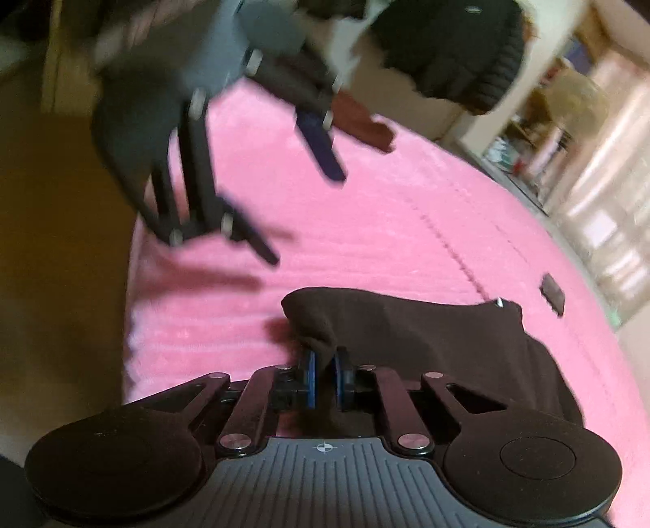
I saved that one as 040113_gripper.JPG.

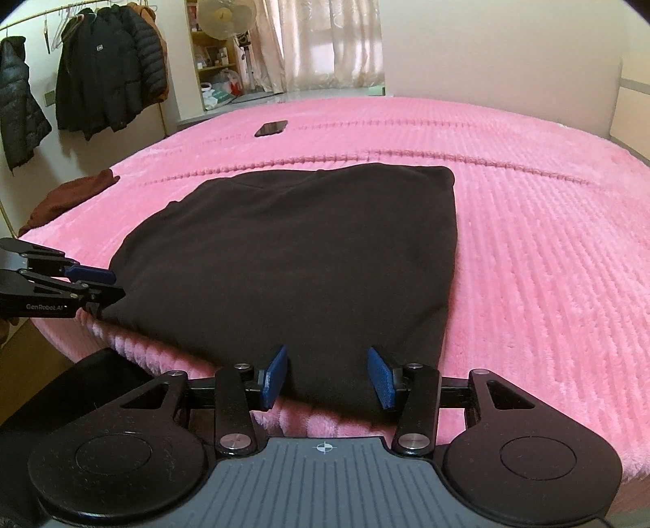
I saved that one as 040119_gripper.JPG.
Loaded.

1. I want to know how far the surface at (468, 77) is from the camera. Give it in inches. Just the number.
39.6
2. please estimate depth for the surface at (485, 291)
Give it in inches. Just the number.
9.3
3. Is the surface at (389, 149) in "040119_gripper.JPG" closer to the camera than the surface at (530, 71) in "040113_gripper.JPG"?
yes
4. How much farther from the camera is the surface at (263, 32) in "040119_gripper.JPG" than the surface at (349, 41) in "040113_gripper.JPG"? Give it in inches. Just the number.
19.0
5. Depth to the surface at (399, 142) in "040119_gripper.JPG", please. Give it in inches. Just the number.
22.9
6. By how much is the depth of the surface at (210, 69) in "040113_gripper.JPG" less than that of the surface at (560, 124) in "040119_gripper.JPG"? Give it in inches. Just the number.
31.8
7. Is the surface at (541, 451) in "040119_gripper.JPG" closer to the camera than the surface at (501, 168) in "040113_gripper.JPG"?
yes
